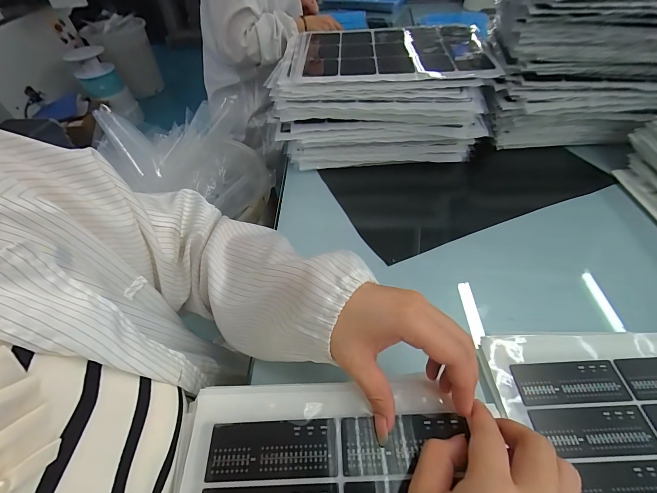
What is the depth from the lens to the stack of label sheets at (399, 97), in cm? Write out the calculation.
Opposite edges: (266, 85), (504, 73)
True size parallel to the image plane ≈ 40.2 cm
Apparent size = √((504 - 266)² + (85 - 73)²) = 238 px
Focal length ≈ 310 px
Depth = focal length × true size / apparent size = 310 × 40.2 / 238 = 52.4 cm
